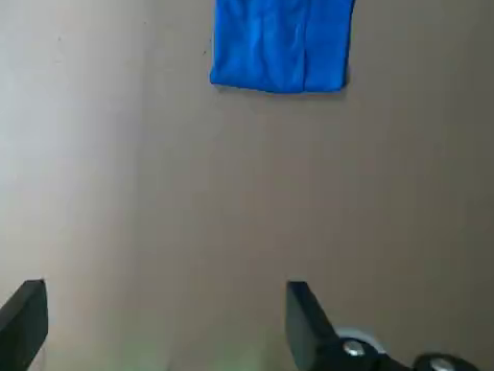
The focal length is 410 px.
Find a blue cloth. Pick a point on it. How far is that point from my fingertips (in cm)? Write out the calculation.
Where the fingertips would meet: at (169, 284), depth ≈ 15.6 cm
Blue cloth: at (281, 39), depth ≈ 50.6 cm
Forward = object depth − fingertip depth = 50.6 − 15.6 = 35.0 cm
Right of the fingertips ≈ 12.1 cm
Down from the fingertips ≈ -18.5 cm
Straight-line distance = √(forward² + right² + down²) = √(35.0² + 12.1² + (-18.5)²) = 41.4 cm
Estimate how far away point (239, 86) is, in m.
0.528
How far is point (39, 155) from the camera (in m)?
0.566
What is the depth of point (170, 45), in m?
0.524
